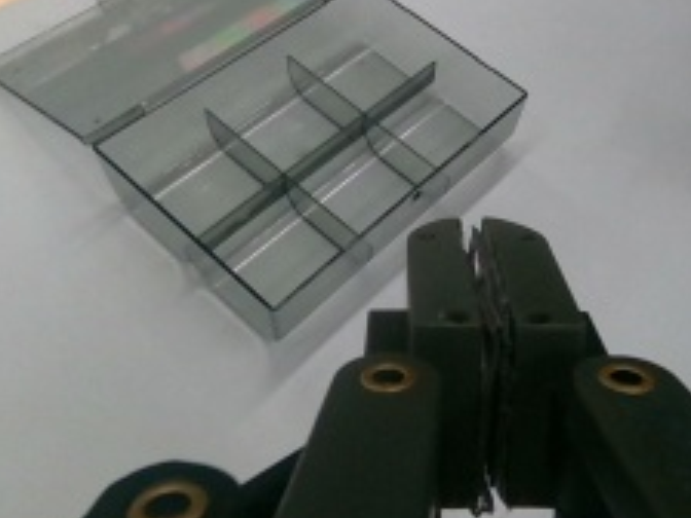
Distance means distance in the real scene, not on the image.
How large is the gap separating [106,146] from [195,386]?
12.2 centimetres

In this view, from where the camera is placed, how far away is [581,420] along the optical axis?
0.071 meters

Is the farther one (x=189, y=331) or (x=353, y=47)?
(x=353, y=47)

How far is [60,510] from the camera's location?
28.5 centimetres

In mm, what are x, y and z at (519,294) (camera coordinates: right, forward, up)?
(24, 90, -5)

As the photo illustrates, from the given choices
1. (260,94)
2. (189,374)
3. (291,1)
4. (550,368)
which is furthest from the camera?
(291,1)

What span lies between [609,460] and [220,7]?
0.429 meters

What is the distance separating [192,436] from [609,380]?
25.5cm

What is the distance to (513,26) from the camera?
44.6cm

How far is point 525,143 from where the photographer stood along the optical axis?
0.393 meters

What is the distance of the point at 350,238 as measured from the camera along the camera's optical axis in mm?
336

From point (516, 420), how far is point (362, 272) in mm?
263

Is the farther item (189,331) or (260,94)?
(260,94)

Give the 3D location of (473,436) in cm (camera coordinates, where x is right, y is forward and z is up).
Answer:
(1.7, 8.5, -2.3)

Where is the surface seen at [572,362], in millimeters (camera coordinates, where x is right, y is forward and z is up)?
(29, 82, -13)

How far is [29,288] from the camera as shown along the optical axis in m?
0.338

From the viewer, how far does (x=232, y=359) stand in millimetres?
320

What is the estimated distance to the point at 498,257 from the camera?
0.102 meters

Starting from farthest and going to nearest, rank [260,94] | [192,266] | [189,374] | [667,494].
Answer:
[260,94] > [192,266] > [189,374] > [667,494]

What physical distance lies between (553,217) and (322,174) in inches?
5.12

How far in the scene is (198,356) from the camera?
32.1 centimetres

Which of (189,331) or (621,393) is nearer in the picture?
(621,393)

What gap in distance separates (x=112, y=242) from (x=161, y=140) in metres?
0.058
